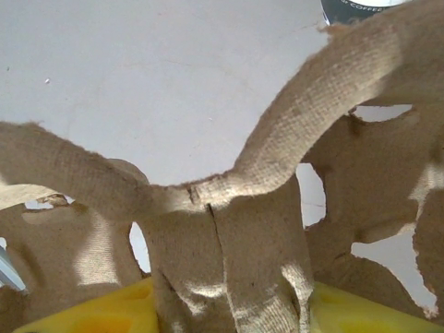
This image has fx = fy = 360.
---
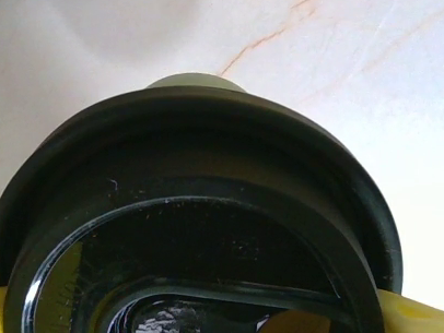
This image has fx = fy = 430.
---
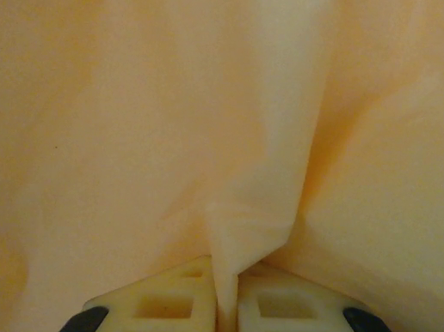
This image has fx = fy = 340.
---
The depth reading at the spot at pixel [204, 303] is 2.6in.
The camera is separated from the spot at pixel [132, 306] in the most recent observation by 2.6in.
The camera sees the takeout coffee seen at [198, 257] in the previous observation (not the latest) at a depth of 3.2in.
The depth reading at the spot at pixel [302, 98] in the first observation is 2.4in.
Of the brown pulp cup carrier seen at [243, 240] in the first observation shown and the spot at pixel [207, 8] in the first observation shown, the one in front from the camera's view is the brown pulp cup carrier seen at [243, 240] in the first observation shown.
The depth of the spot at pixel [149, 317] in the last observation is 2.8in.
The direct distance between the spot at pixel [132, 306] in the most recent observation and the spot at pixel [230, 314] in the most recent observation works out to 0.8in.
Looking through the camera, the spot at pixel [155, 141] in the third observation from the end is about 13.2in away.
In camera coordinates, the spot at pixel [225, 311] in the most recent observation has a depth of 2.6in.
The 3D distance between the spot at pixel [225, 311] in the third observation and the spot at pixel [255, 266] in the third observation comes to 0.7in.
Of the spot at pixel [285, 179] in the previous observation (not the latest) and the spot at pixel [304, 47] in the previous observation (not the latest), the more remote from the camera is the spot at pixel [304, 47] in the previous observation (not the latest).
